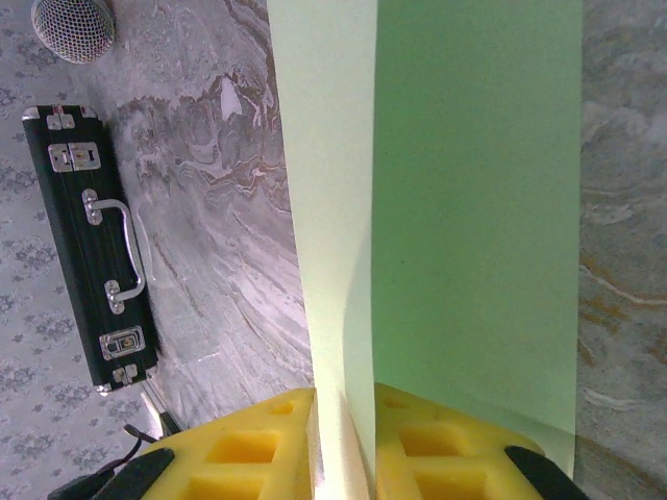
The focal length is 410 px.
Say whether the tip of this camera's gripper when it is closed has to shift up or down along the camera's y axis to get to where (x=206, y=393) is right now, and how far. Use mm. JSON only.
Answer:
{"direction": "down", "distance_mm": 81}

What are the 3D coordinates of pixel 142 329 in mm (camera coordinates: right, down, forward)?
(-208, 86, 438)

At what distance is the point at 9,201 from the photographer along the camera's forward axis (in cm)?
57.3

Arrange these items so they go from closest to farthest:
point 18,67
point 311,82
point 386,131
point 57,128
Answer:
point 386,131 < point 311,82 < point 57,128 < point 18,67

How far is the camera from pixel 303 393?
8.4cm

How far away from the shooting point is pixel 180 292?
0.324m

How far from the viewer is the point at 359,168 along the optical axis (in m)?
0.117

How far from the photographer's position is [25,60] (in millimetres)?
570

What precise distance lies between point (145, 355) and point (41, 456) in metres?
0.371

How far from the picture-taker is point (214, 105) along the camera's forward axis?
0.194 m

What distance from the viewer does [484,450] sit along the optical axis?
62 mm

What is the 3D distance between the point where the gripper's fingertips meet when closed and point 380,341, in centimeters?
3.3

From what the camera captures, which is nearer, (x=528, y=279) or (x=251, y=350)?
(x=528, y=279)

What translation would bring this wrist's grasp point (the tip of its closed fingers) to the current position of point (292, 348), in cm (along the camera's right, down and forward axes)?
(-2.0, 0.9, 9.0)

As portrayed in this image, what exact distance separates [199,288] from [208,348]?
4.7 centimetres

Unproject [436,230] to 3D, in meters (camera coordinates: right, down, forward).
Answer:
(0.024, -0.005, 0.099)

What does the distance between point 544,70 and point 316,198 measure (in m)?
0.081

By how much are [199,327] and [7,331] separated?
1.553 feet

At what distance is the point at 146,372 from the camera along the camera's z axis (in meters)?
0.444

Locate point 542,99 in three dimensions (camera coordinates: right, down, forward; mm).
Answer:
(38, -28, 74)

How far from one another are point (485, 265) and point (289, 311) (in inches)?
4.12

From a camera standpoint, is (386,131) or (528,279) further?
(386,131)

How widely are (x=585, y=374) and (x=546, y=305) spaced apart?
0.049ft

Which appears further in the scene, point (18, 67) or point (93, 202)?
point (18, 67)

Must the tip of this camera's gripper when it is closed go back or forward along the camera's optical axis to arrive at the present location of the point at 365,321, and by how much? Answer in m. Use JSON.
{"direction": "forward", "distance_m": 0.034}

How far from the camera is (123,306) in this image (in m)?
0.425

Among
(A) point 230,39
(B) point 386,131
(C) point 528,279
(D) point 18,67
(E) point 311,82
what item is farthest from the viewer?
(D) point 18,67
